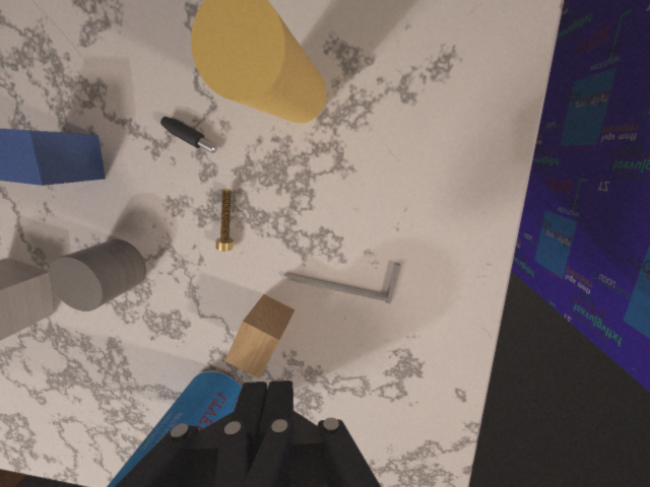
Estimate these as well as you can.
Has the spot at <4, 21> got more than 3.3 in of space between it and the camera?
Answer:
yes
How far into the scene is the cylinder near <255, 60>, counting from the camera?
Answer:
approx. 3.5 in
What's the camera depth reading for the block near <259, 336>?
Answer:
approx. 6.9 in
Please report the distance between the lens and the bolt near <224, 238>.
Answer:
approx. 7.4 in
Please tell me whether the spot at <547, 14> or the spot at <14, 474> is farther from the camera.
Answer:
the spot at <14, 474>
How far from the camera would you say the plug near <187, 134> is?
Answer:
approx. 6.7 in
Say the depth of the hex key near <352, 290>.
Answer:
approx. 7.5 in
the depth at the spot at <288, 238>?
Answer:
approx. 7.5 in
